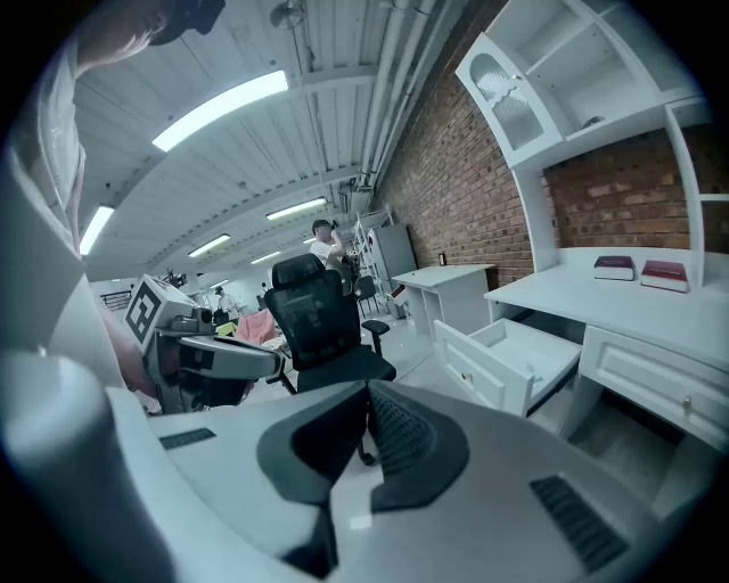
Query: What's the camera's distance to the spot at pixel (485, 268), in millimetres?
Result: Somewhere near 1180 mm.
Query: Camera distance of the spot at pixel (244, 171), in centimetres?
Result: It's about 184.7 cm away.
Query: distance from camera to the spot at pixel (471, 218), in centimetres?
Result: About 129.1 cm from the camera.
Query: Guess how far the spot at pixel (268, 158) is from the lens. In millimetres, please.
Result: That's 1834 mm.
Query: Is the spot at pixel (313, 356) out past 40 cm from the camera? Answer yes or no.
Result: yes
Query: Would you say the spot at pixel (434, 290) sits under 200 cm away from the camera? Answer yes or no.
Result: yes
